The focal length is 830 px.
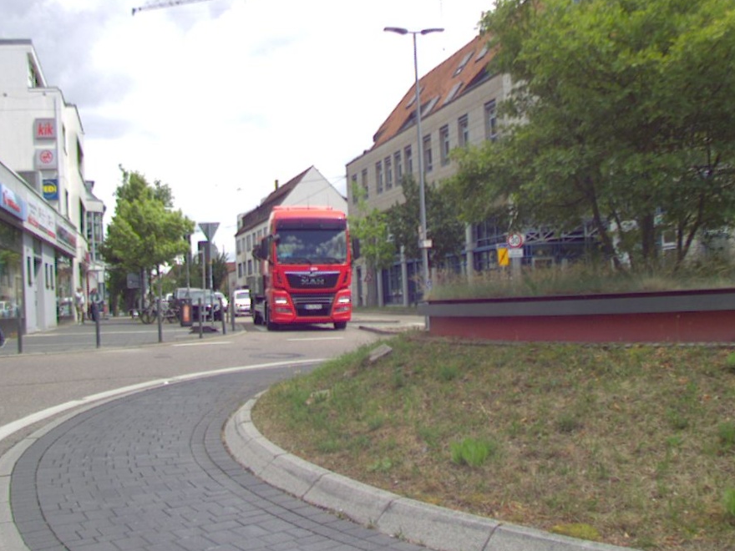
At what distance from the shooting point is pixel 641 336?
703 cm

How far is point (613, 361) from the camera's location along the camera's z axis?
21.1 feet

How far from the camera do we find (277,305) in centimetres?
2483

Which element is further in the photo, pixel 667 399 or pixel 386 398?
pixel 386 398

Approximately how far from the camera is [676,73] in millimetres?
7967

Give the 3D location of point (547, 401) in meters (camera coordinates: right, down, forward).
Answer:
(1.26, 0.88, 6.04)

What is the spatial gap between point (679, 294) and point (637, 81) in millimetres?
1983

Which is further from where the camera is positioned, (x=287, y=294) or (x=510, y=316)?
(x=287, y=294)

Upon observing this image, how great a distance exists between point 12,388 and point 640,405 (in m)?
9.17

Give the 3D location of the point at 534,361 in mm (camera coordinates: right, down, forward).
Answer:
(1330, 677, 6837)

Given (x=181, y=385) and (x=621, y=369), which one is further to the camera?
(x=181, y=385)

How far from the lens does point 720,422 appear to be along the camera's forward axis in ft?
17.2

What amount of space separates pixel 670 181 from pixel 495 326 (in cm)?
205

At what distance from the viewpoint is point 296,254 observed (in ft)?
89.0

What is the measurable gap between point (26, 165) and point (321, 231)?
21.9 m

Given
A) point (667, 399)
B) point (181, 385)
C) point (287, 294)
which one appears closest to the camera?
point (667, 399)

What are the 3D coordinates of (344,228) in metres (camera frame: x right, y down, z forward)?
(-0.75, -1.40, 25.56)

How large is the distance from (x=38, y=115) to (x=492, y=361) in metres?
39.8

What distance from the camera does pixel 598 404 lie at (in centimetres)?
576

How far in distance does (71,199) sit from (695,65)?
4258 centimetres

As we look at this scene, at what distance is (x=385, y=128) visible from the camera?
207ft

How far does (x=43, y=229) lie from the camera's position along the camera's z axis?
98.8ft

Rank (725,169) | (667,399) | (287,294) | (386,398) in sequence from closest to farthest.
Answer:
1. (667,399)
2. (386,398)
3. (725,169)
4. (287,294)
